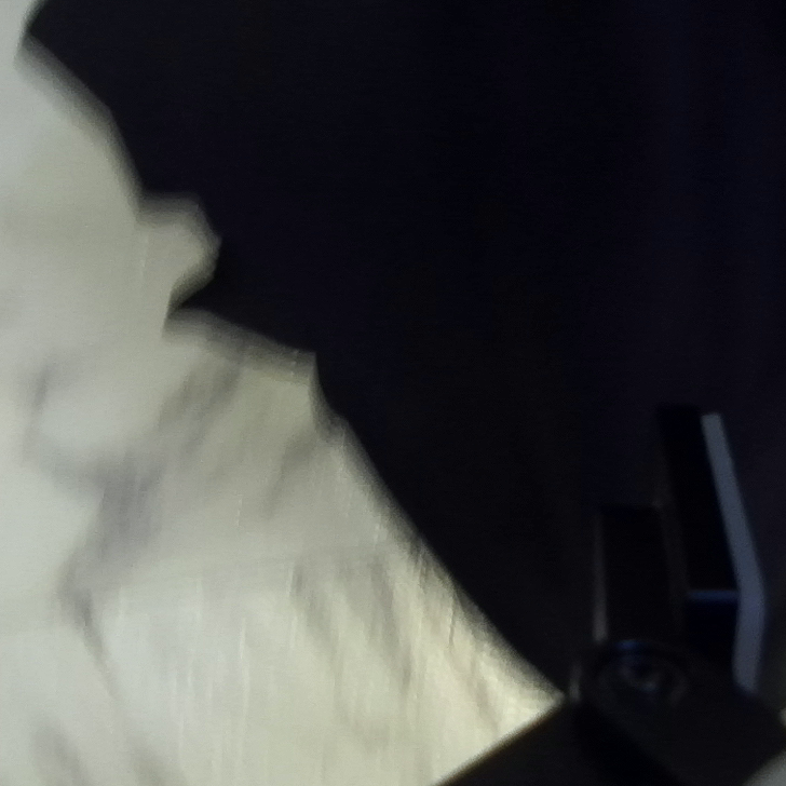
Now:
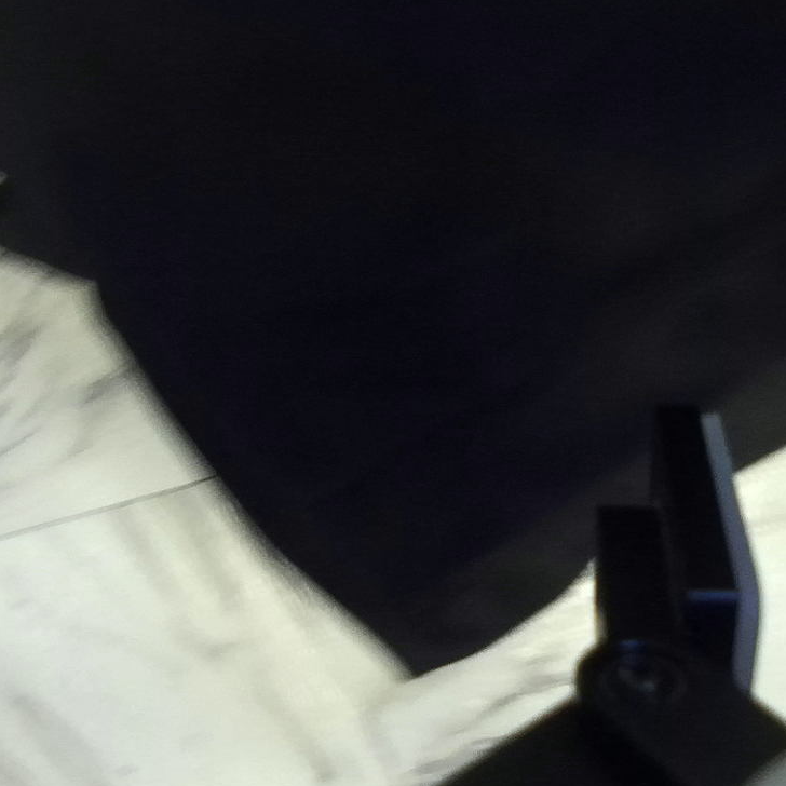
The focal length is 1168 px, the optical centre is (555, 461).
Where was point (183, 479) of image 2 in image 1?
[378, 555]
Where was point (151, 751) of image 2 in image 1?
out of view
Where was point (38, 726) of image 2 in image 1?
out of view
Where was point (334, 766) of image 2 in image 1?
out of view
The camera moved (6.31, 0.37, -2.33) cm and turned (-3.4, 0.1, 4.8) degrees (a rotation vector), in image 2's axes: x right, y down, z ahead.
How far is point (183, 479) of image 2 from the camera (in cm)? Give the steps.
In image 1: (378, 555)
Lens distortion: small
Without the rotation = (378, 555) rotated by (3.4, -0.1, -4.8) degrees = (382, 500)
Disparity in x = 382 − 183 = 199 px
Pixels from centre = 382 − 555 = -173 px
Depth = (focal length × move right − pixels from centre × move ahead) / disparity = (1168 × 6.31 − (-173) × (-2.33)) / 199 = (7370.08 − 403.09) / 199 = 6966.99 / 199 = 35.0 cm
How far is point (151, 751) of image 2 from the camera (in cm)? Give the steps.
In image 1: out of view, so can't triangulate
Estimated depth ≈ 41.0 cm
